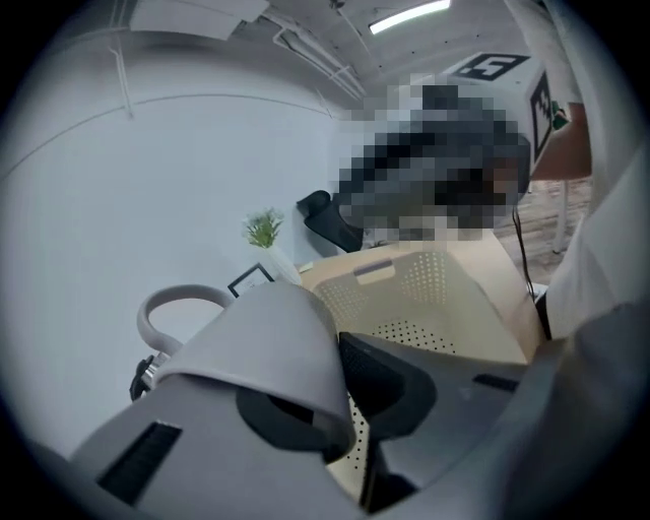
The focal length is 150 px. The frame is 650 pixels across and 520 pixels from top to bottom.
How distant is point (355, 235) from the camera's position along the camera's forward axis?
1259 mm

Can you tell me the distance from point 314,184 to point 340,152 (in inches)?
43.89

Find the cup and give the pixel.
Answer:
(259, 340)

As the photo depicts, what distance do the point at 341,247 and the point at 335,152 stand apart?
1592 millimetres

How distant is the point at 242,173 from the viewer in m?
0.838

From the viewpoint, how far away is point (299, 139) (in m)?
1.319

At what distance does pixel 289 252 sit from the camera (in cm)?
105.9

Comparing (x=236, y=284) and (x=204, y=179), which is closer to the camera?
(x=236, y=284)

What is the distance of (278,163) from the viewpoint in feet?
3.561

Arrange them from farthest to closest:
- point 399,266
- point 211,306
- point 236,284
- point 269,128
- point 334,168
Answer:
point 334,168 > point 269,128 > point 211,306 > point 236,284 > point 399,266

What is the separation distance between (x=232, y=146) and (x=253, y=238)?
0.782m

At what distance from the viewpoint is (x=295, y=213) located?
1.151 meters

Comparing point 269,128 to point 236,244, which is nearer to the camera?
point 236,244

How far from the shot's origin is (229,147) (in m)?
0.764

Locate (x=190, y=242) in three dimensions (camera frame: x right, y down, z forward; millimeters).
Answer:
(-658, -82, 589)

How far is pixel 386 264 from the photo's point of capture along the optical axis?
0.262 m

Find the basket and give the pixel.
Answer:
(432, 279)

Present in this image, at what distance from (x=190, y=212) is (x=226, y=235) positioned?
22.3 centimetres

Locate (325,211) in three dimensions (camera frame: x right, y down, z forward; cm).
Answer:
(-1.9, -39.4, 123.3)
